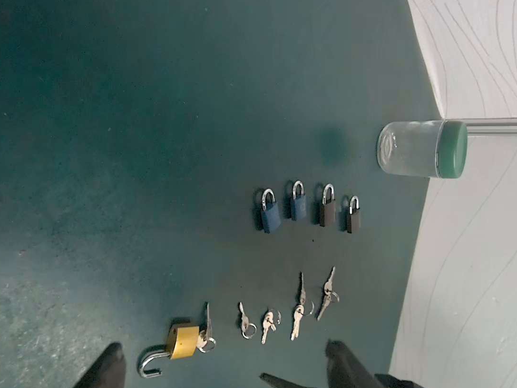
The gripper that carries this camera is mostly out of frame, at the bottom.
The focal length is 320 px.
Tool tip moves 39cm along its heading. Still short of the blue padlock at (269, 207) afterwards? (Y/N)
N.
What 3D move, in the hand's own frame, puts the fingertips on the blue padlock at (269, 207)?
The TCP reaches the blue padlock at (269, 207) after a tool-frame translation of 5.1cm right, 8.6cm down and 22.6cm forward.
